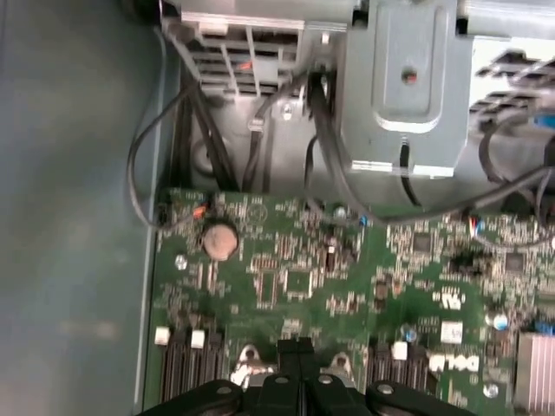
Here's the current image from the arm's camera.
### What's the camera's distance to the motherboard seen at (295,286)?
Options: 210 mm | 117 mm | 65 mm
210 mm

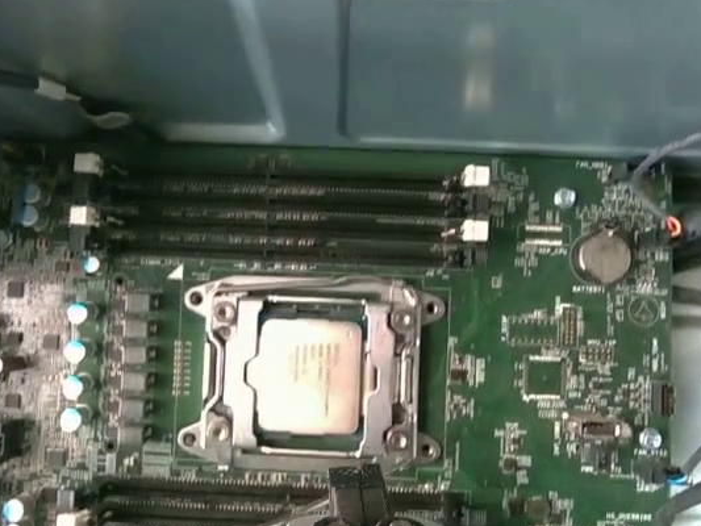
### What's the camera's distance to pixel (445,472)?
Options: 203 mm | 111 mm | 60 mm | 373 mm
203 mm

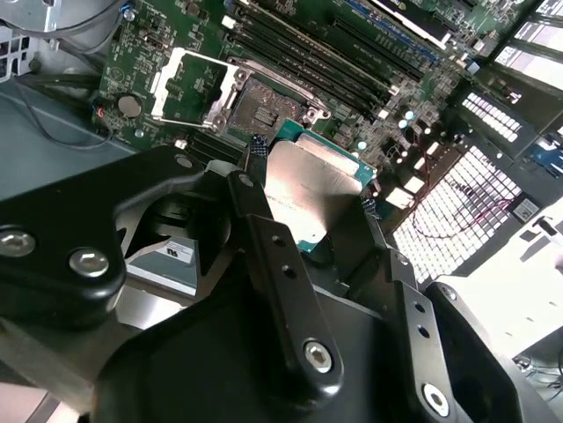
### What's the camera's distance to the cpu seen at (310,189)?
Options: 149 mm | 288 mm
149 mm

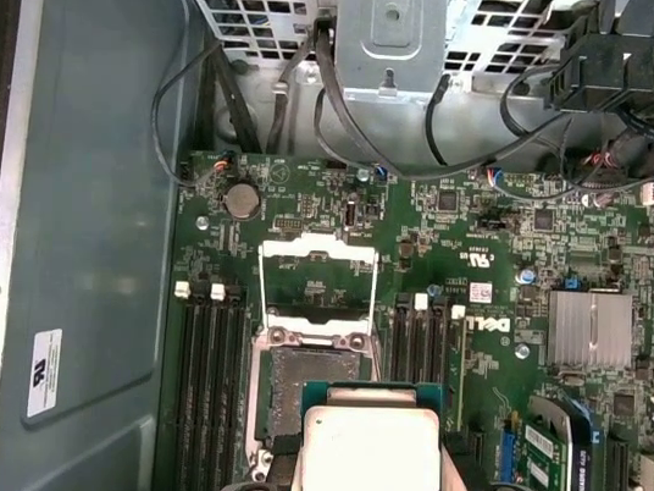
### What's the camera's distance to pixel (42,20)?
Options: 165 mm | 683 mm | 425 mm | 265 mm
165 mm

